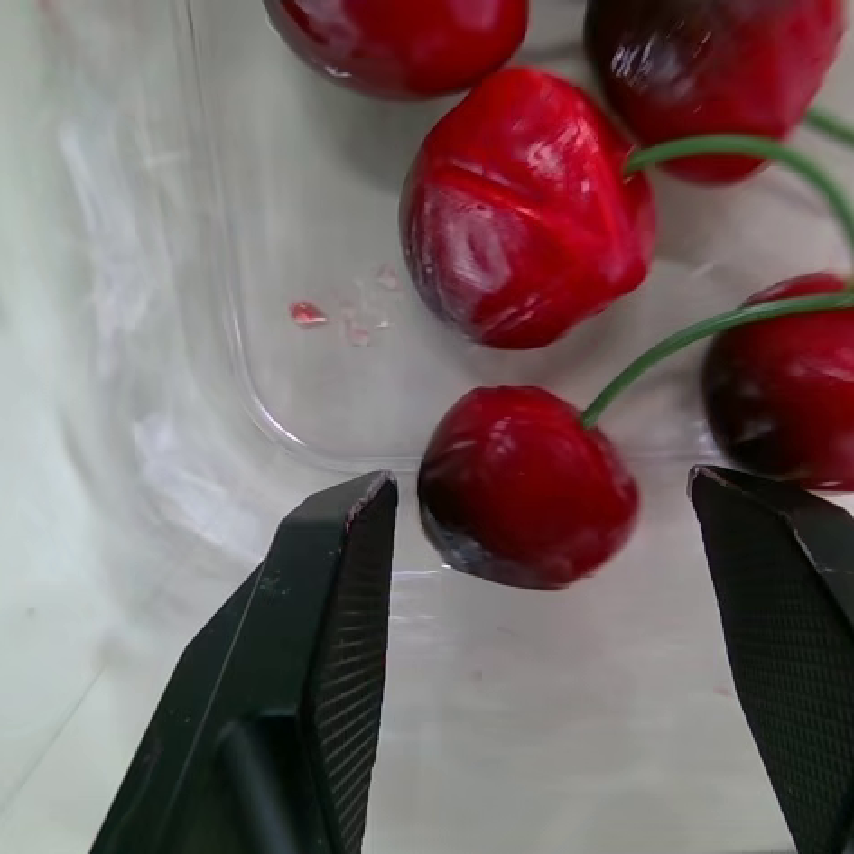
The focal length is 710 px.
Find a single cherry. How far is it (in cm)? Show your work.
Position in the image: (529, 488)
Edge pixels: (426, 455), (635, 524)
Span in the image = sqrt((635 - 426)**2 + (524 - 455)**2) = 220 px
Physical span ~ 3.1 cm
Depth = focal length * physical span / span in the image = 710 * 3.1 / 220 = 10.0 cm
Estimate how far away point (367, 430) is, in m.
0.109
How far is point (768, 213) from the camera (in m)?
0.097
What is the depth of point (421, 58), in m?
0.072
